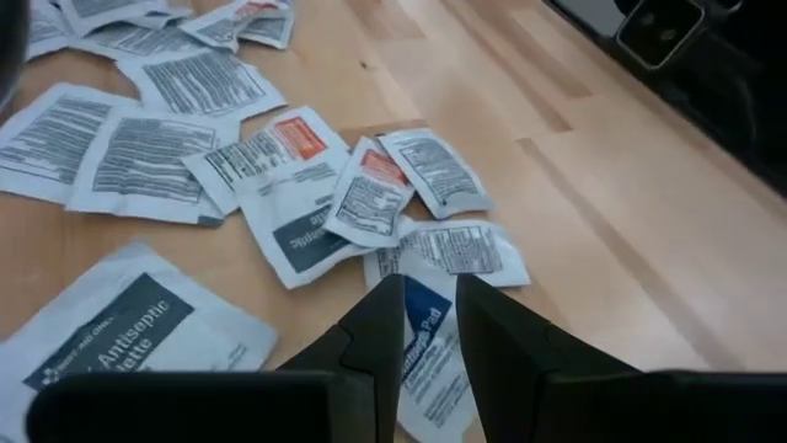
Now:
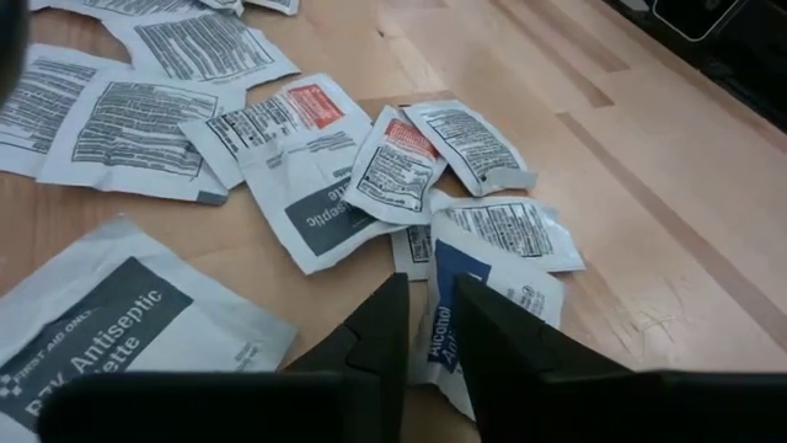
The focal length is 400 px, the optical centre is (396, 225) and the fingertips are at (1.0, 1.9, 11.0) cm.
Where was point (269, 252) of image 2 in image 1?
[259, 269]
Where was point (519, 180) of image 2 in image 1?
[477, 203]
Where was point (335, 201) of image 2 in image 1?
[315, 225]
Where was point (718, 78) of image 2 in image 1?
[675, 103]
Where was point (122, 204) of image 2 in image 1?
[135, 228]
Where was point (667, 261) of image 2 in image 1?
[605, 276]
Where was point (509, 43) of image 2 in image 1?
[480, 71]
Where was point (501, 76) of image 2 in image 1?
[470, 104]
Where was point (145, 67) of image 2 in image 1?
[152, 103]
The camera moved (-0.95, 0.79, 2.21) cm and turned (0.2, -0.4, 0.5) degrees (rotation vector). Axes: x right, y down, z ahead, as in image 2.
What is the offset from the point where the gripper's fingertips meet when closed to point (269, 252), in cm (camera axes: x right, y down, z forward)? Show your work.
In image 1: (259, 269)
Lens distortion: small
With the camera's turn undone = (259, 269) rotated by (-0.2, 0.4, -0.5) degrees = (262, 271)
Disparity in y = 271 − 252 = 19 px
Pixels from centre = 271 − 225 = 46 px
Depth = (focal length × move down − pixels from centre × move ahead) / disparity = (400 × 0.79 − 46 × 2.21) / 19 = (316 − 101.66) / 19 = 214.34 / 19 = 11.3 cm
Right of the camera = (x − centre x) × depth / focal length = (269 − 396) × 11.3 / 400 = -3.6 cm
Down from the camera = (y − centre y) × depth / focal length = (252 − 225) × 11.3 / 400 = 0.8 cm
From the fingertips = (right, down, depth) − fingertips = (-3.6, 0.8, 11.3) − (1.0, 1.9, 11.0) = (-4.6, -1.1, 0.3) cm
Between the fingers? maybe
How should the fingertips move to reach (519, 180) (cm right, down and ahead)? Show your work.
In image 1: (477, 203)
Lens distortion: small
With the camera's turn undone = (477, 203) rotated by (-0.2, 0.4, -0.5) degrees = (480, 204)
Disparity in x = 480 − 519 = -39 px
Pixels from centre = 480 − 396 = 84 px
Depth = (focal length × move right − pixels from centre × move ahead) / disparity = (400 × (-0.95) − 84 × 2.21) / (-39) = (-380 − 185.64) / (-39) = -565.64 / (-39) = 14.5 cm
Right of the camera = (x − centre x) × depth / focal length = (519 − 396) × 14.5 / 400 = 4.5 cm
Down from the camera = (y − centre y) × depth / focal length = (180 − 225) × 14.5 / 400 = -1.6 cm
From the fingertips = (right, down, depth) − fingertips = (4.5, -1.6, 14.5) − (1.0, 1.9, 11.0) = (3.5, -3.5, 3.5) cm
Between the fingers? no
